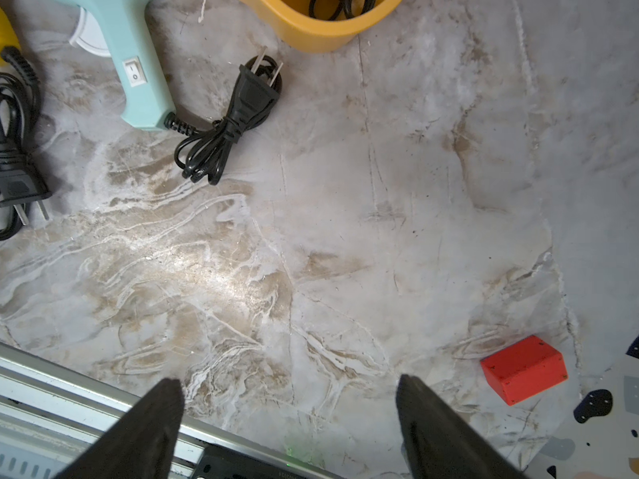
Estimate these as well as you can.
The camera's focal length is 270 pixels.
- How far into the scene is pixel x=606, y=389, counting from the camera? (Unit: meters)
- Roughly 0.364 meters from the viewpoint.
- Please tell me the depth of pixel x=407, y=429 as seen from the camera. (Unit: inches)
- Depth: 3.7 inches.
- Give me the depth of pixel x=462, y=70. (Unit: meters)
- It's about 0.215 meters away.
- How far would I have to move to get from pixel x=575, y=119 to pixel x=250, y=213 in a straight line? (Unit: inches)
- 10.6 inches
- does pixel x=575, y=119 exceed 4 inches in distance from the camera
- Yes.
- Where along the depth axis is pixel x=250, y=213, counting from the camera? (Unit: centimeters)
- I'd estimate 21.5 centimeters.
